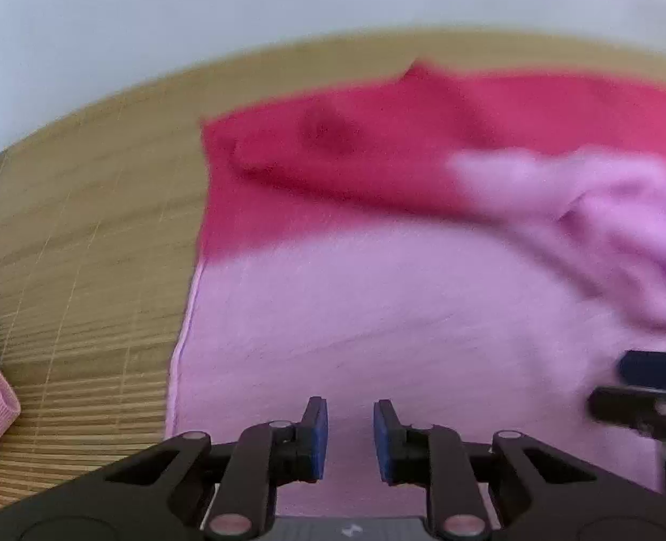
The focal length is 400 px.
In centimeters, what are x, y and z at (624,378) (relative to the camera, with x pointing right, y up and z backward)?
(13.9, -4.9, -14.7)

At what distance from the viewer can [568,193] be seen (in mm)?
214

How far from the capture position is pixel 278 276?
8.66 inches

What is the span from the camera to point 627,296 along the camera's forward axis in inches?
6.79

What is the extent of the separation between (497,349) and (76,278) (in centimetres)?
27.7

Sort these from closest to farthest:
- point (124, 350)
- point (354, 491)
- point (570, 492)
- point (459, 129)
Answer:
point (570, 492) → point (354, 491) → point (124, 350) → point (459, 129)

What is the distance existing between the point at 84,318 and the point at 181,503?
0.667 ft

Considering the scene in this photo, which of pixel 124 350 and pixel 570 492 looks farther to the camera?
pixel 124 350

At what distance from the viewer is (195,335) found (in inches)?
7.90

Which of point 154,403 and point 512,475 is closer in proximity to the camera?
point 512,475

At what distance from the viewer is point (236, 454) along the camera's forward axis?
8.0 centimetres

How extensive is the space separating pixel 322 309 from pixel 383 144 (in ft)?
0.446

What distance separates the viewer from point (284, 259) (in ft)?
0.747

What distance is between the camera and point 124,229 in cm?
27.1

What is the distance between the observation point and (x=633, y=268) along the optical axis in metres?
0.178

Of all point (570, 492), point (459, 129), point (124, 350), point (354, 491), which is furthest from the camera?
point (459, 129)

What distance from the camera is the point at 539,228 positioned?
21.2 cm

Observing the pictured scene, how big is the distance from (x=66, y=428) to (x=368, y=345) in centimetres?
17.7

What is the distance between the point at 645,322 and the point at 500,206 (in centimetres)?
10.9

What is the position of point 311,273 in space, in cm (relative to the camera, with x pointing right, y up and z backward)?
(-1.2, -0.2, -21.7)

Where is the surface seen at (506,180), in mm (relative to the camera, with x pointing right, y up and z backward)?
(105, 57, -224)

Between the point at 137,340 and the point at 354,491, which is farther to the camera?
the point at 137,340

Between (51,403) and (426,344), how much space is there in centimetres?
21.9
